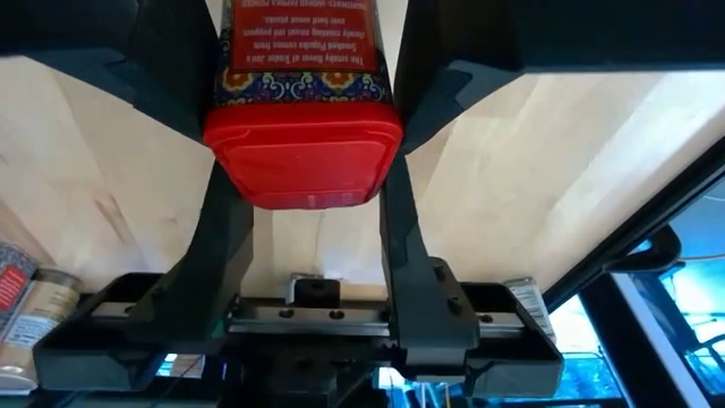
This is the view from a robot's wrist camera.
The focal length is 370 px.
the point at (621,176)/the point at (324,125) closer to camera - the point at (324,125)
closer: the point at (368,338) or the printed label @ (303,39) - the printed label @ (303,39)
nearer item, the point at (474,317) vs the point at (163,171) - the point at (474,317)
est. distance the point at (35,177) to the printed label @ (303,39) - 34.0cm
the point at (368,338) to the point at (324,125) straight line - 9.4cm
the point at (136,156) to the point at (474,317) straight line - 28.7cm
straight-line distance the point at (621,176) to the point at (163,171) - 41.7cm
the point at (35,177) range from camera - 30.5cm
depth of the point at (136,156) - 29.5cm
